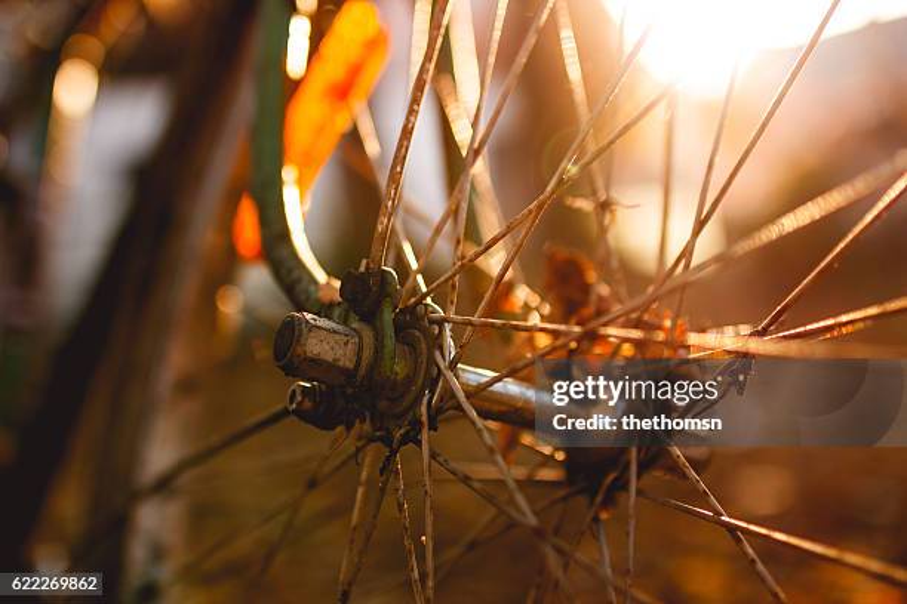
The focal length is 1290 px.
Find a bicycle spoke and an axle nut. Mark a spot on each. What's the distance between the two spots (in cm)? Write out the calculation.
Bicycle spoke: at (562, 178), depth ≈ 32.3 cm
Axle nut: at (317, 350), depth ≈ 30.4 cm
Offset in the image plane ≈ 7.3 cm
Depth offset = 32.3 − 30.4 = 1.9 cm
Distance = √(offset in the image plane² + depth offset²) = √(7.3² + 1.9²) = 7.5 cm
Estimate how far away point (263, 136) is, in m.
0.414
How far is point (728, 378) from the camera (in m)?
0.313
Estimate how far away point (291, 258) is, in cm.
38.3
